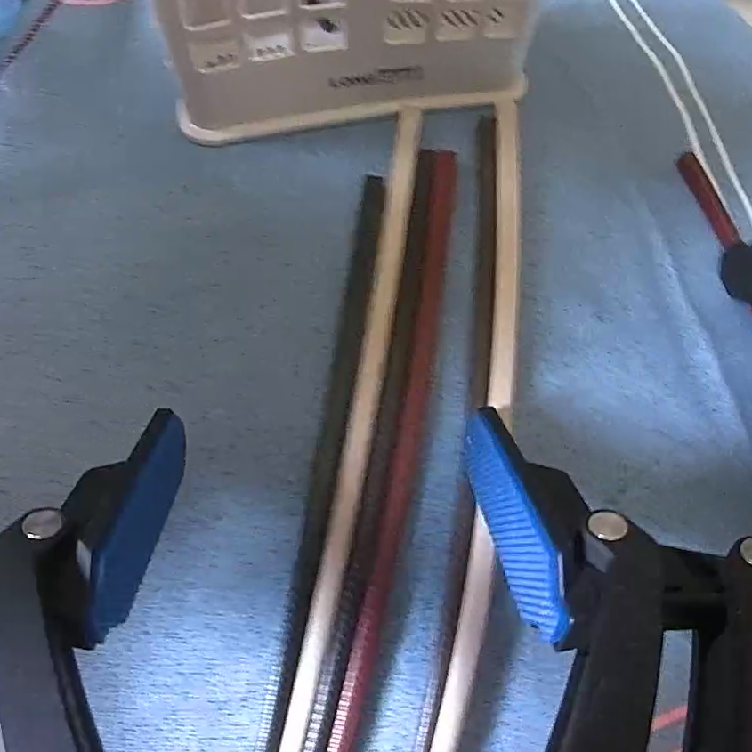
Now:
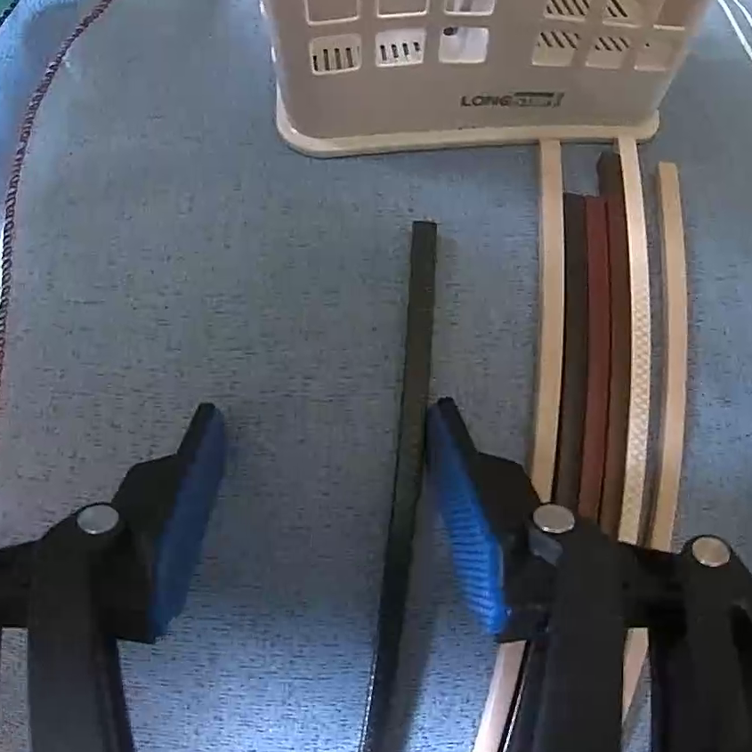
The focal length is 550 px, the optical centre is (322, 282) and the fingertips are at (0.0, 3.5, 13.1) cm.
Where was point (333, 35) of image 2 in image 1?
[211, 37]
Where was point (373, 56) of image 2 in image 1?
[248, 52]
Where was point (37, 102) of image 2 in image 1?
out of view
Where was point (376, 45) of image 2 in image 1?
[249, 43]
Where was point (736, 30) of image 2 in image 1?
out of view
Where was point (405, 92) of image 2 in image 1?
[282, 80]
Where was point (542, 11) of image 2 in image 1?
out of view
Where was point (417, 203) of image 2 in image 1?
[306, 179]
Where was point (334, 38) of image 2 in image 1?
[212, 40]
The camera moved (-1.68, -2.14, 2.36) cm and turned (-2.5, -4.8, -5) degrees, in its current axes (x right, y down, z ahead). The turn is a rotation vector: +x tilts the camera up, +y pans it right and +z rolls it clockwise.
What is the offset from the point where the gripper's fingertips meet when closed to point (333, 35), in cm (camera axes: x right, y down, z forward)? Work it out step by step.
Same point in image 1: (211, 37)
Lens distortion: too large to triangulate
Estimated depth ≈ 13.2 cm
Right of the camera ≈ 0.3 cm
Down from the camera ≈ -6.4 cm
From the fingertips = (right, down, depth) − fingertips = (0.3, -6.4, 13.2) − (0.0, 3.5, 13.1) = (0.3, -9.9, 0.1) cm
Between the fingers? no
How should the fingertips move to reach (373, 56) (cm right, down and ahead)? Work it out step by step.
Same point in image 1: (248, 52)
Lens distortion: too large to triangulate
Estimated depth ≈ 13.9 cm
Right of the camera ≈ 1.4 cm
Down from the camera ≈ -6.1 cm
From the fingertips = (right, down, depth) − fingertips = (1.4, -6.1, 13.9) − (0.0, 3.5, 13.1) = (1.4, -9.6, 0.8) cm
Between the fingers? no
